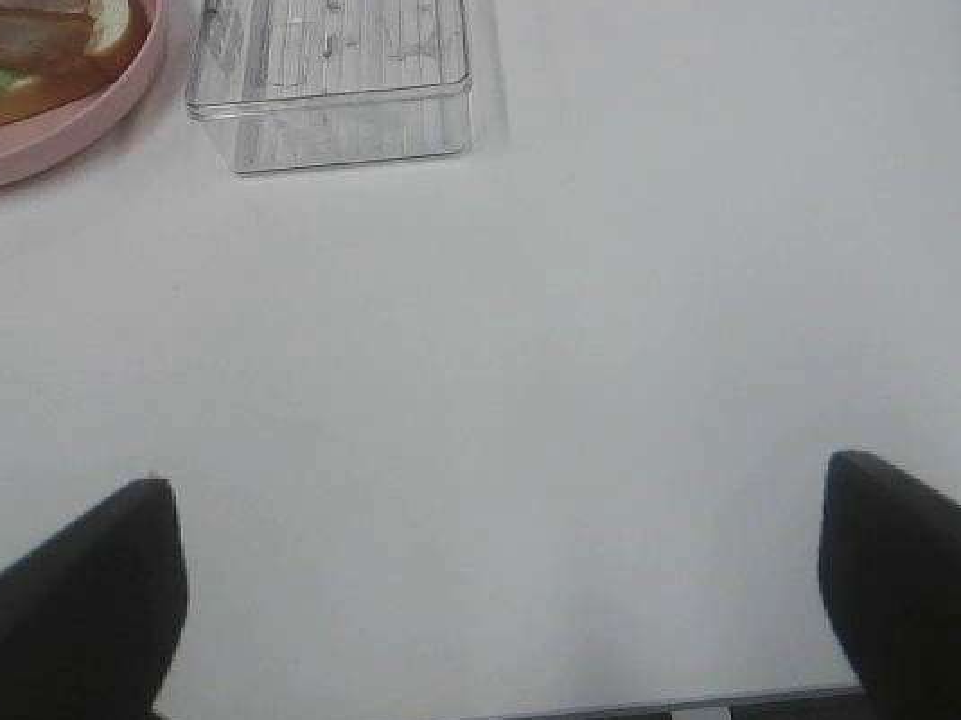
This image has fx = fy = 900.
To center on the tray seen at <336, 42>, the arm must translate left.
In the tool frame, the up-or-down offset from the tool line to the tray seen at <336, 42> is 2.5 cm up.
